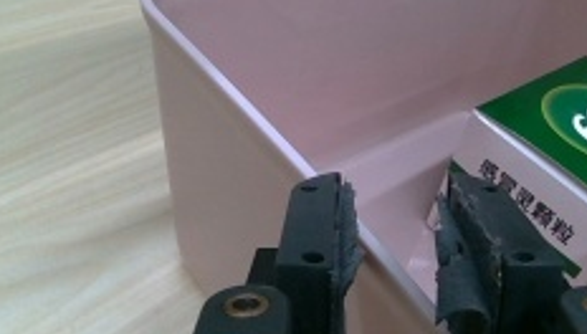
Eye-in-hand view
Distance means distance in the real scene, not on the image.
Length of the straight line joining point <471, 327> and point <294, 36>?

roughly 167 millimetres

Find the distance between point <332, 140> and the camera.

279 millimetres or so.

Depth reading at point <466, 218>?

The camera is 91 millimetres from point <466, 218>.

So how far is point <196, 191> from point <251, 145>?

Best guess: 71 millimetres.

What's the distance to point <251, 145> from the camera position?

About 122 millimetres from the camera.

how far apart point <294, 236> and point <466, 218>

Somewhere around 31 millimetres.

What's the camera's distance to point <471, 327>?

I'd say 76 millimetres.

